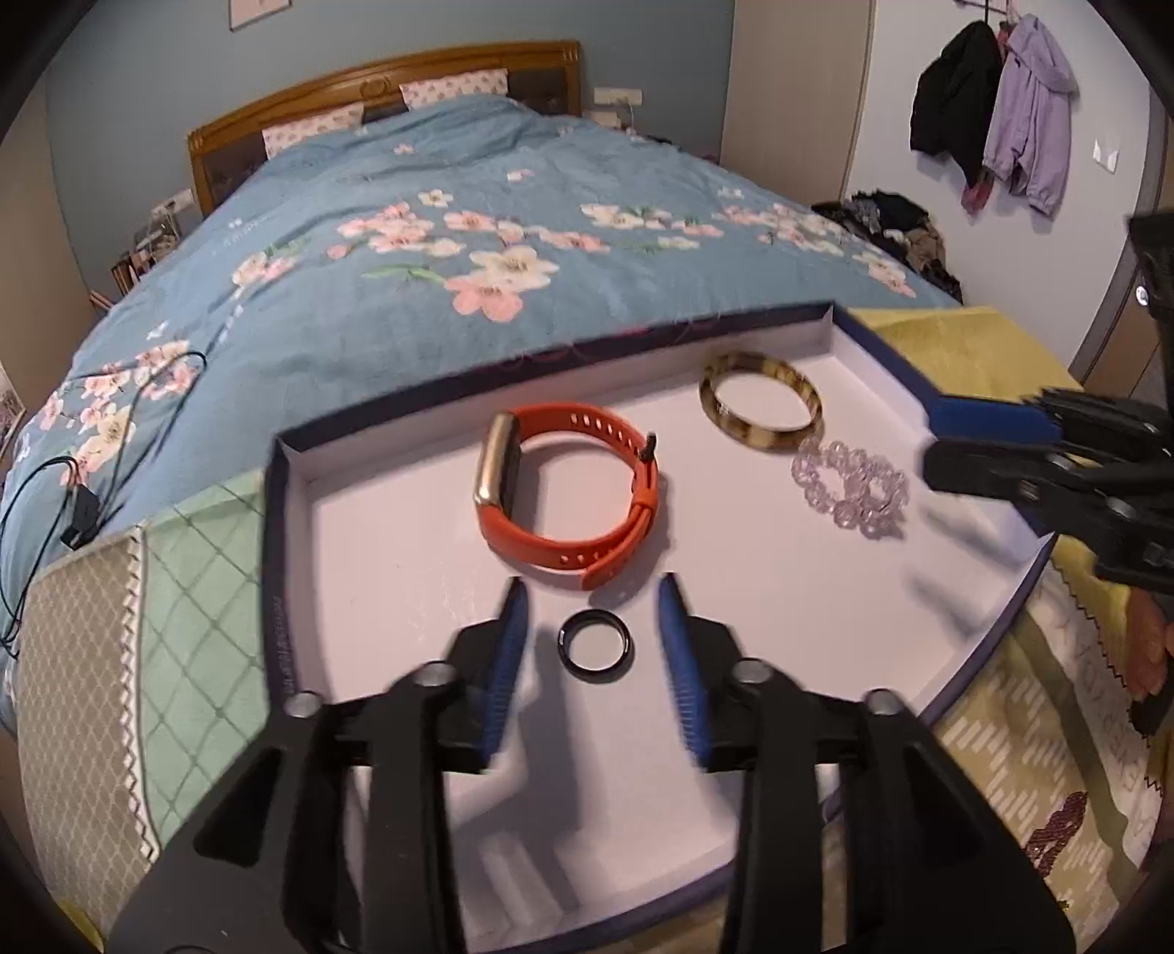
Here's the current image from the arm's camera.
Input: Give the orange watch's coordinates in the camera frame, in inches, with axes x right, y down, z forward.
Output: 0.1, 1.0, 5.5
